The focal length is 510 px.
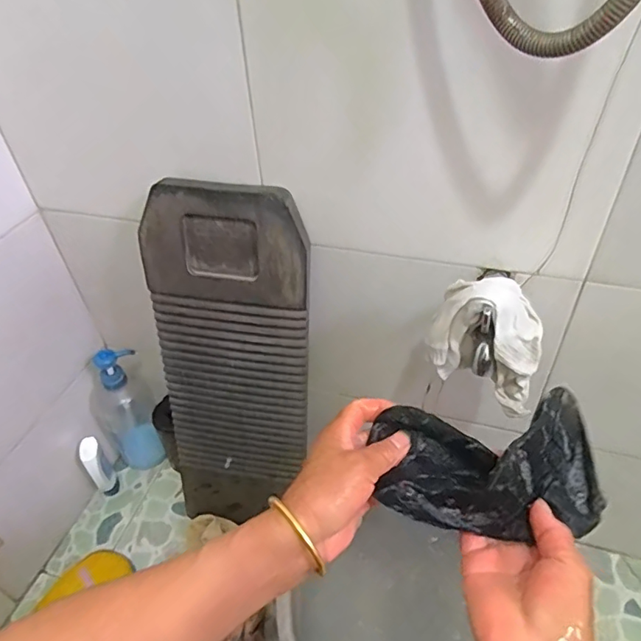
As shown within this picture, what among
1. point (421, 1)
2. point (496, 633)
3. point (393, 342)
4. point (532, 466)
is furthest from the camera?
point (393, 342)

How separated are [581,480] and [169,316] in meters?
0.466

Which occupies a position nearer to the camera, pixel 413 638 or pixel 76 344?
pixel 413 638

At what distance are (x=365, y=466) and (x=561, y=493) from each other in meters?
0.140

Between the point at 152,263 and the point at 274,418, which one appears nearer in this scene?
the point at 152,263

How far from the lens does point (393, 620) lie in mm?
654

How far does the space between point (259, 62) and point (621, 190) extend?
0.333 meters

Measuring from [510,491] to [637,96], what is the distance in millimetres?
306

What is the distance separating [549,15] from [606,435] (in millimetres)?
561

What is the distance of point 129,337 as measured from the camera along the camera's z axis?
786 millimetres

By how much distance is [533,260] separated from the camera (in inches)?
19.52

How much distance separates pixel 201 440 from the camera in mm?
733

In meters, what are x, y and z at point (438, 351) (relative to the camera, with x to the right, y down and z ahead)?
(0.105, 0.028, 0.453)

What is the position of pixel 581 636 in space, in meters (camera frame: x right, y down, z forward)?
(0.144, 0.175, 0.280)

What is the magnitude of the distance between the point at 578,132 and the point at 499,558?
330 millimetres

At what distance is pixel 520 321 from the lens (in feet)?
1.358

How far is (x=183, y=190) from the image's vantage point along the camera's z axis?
0.525 m

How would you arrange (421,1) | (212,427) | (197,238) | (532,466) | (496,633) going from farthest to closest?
(212,427), (197,238), (421,1), (532,466), (496,633)

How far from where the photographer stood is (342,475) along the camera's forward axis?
0.336 m

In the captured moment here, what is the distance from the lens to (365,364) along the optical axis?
2.192ft

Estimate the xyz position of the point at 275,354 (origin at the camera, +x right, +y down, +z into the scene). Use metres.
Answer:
(-0.055, 0.042, 0.620)

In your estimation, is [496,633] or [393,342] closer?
[496,633]

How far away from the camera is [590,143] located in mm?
413
